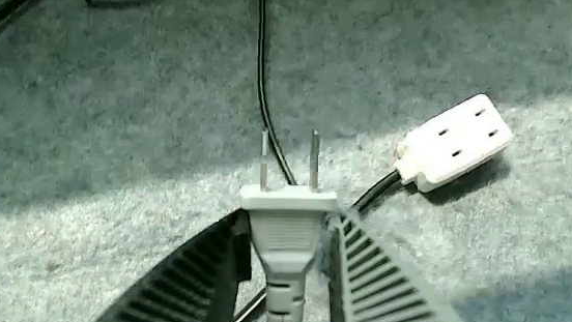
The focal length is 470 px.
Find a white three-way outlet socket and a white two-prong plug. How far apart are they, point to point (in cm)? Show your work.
White three-way outlet socket: at (454, 142), depth ~ 22.9 cm
White two-prong plug: at (286, 224), depth ~ 11.9 cm
Gap in the image plane ~ 8.6 cm
Depth gap = 22.9 - 11.9 = 11.0 cm
Distance = sqrt(gap in the image plane**2 + depth gap**2) = sqrt(8.6**2 + 11.0**2) = 14.0 cm
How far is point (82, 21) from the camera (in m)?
0.249
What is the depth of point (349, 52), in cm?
26.2
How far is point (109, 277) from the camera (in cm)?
20.6
